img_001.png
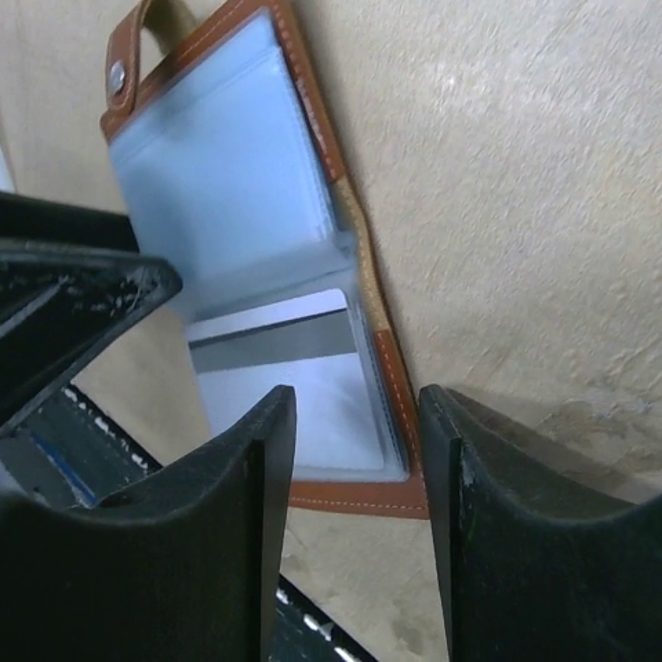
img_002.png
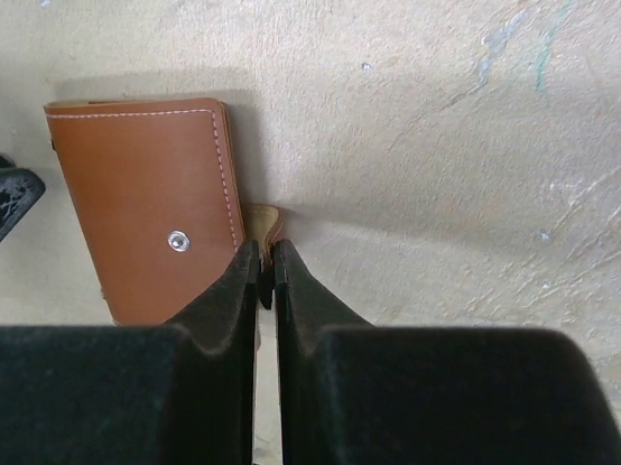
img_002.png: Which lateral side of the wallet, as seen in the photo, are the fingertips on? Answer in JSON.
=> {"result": "right"}
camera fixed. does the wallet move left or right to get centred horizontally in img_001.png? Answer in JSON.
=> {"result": "right"}
